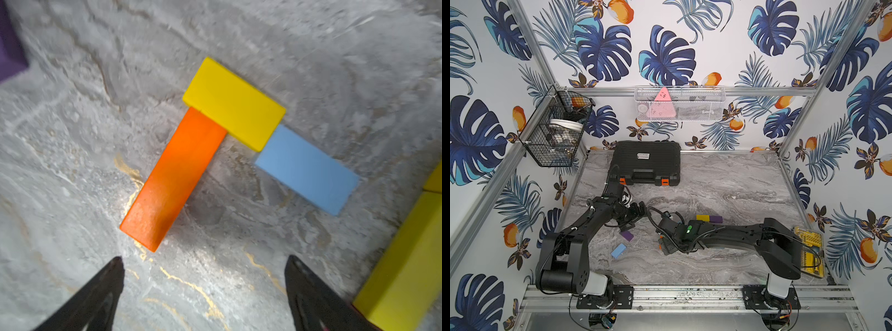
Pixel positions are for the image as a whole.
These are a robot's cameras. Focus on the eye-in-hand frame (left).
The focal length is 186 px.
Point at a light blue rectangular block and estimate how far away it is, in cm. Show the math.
Location: (306, 169)
Edges: (266, 143), (347, 198)
Size in the image = √((347 − 266)² + (198 − 143)²) = 98 px
True size ≈ 6.0 cm
Depth = focal length × true size ÷ size in the image = 186 × 6.0 ÷ 98 = 11.4 cm
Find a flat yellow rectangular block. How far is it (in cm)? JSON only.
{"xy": [233, 103], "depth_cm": 11.8}
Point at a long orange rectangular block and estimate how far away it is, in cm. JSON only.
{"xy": [177, 177], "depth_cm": 12.1}
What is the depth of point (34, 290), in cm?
14.0
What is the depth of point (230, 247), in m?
0.135
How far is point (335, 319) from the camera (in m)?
0.061
